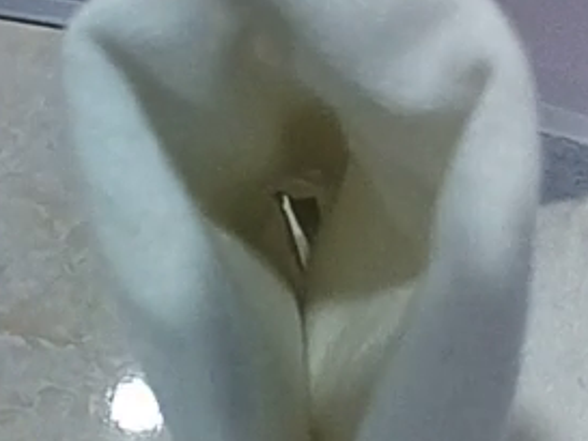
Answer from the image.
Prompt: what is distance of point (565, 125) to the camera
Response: 0.46 m

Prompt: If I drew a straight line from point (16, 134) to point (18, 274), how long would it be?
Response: 0.09 m

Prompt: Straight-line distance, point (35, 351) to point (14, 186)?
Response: 0.10 m

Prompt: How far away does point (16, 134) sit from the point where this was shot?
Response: 0.41 m

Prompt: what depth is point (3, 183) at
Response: 0.40 m

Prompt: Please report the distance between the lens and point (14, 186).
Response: 0.40 m

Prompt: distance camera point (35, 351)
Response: 0.37 m

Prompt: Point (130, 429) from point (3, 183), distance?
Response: 0.16 m

